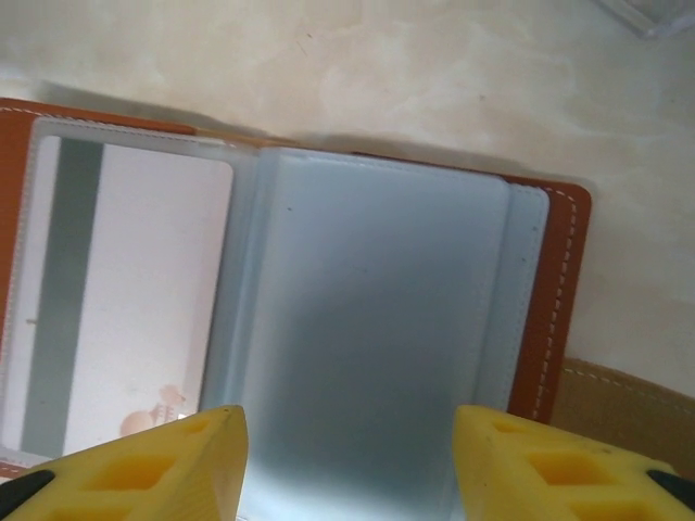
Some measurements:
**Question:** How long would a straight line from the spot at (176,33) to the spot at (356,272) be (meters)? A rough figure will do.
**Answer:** roughly 0.09 m

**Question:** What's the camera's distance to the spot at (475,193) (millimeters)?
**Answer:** 98 mm.

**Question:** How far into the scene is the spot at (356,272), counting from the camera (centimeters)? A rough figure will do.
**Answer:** About 10 cm.

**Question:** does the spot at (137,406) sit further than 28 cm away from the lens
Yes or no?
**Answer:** no

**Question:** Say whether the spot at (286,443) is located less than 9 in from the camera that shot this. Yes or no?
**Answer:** yes

